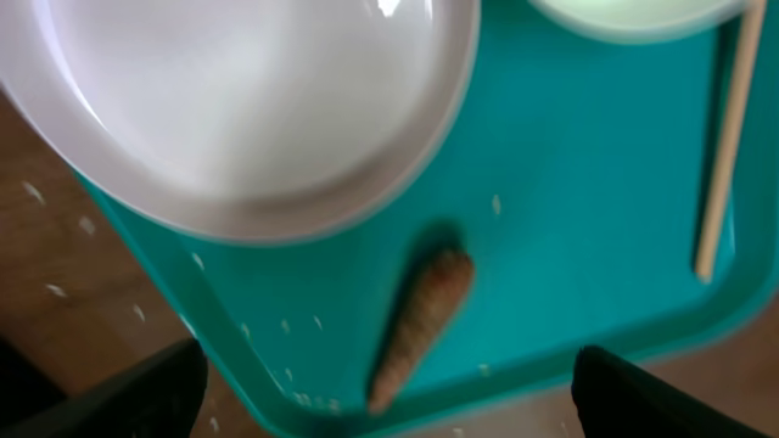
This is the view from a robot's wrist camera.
For the white plate at (250, 113), give the up-or-down offset from the gripper's boresight in the wrist image. Report lengths in cm.
Offset is 3.9 cm up.
To get the tool pointing straight at the teal tray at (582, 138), which way do I go and by how much (cm)?
9.1 cm right and 2.5 cm up, roughly.
How much farther forward along the tool axis is the orange food stick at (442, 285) than the fingertips (cm)?
9.3 cm forward.
Give the along-axis distance from the fingertip plane to the teal tray. Report lengths in cm.
11.4 cm along the approach axis.
What distance separates the white plate at (250, 113) from the camera (cm)?
Estimated at 17.0 cm.
Is the orange food stick located at the right of the gripper, in this picture?
yes
sideways move needed to align with the white plate at (250, 113) (cm)?
6.0 cm left, roughly.
